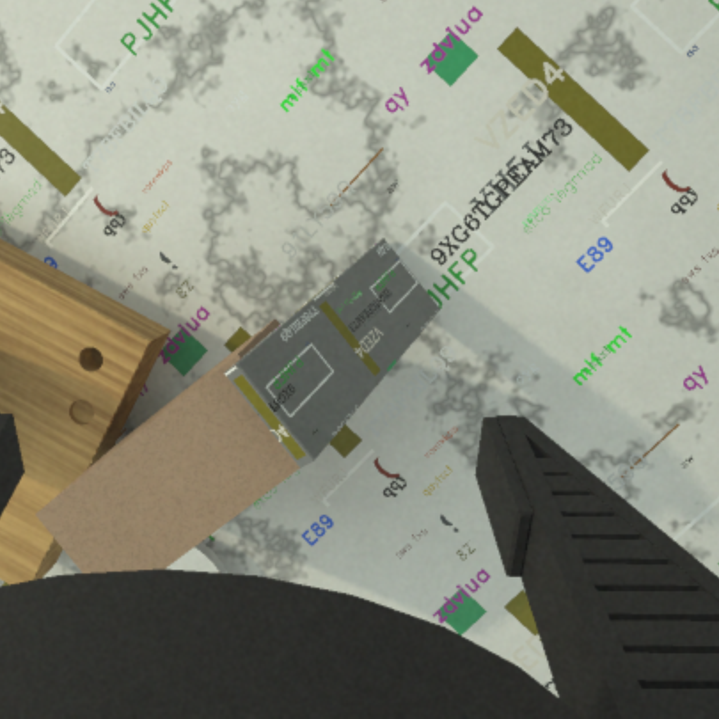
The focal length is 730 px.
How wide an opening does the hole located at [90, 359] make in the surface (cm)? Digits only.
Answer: 1
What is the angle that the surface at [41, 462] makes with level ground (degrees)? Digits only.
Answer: 0
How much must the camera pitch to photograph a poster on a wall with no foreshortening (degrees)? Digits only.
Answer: 78
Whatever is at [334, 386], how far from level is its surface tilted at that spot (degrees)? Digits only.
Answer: 58
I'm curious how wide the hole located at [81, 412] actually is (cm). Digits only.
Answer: 1
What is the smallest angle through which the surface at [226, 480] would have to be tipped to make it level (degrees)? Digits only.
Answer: 0
